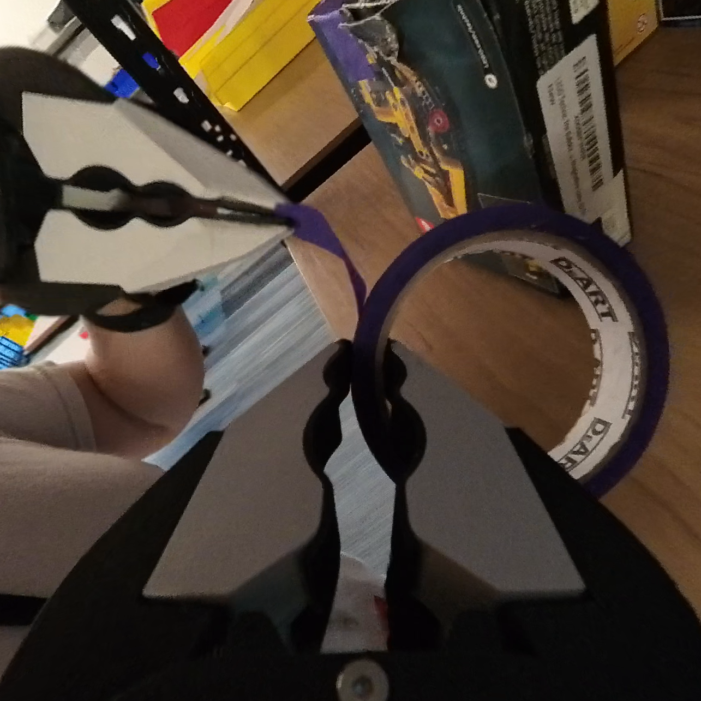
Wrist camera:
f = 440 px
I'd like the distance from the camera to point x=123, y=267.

~15.5 cm.

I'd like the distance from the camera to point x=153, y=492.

~8.0 cm.

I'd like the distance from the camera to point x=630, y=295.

~12.5 cm.

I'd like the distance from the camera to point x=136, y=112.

~14.5 cm.

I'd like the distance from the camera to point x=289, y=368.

~245.7 cm.

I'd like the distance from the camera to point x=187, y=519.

~7.5 cm.

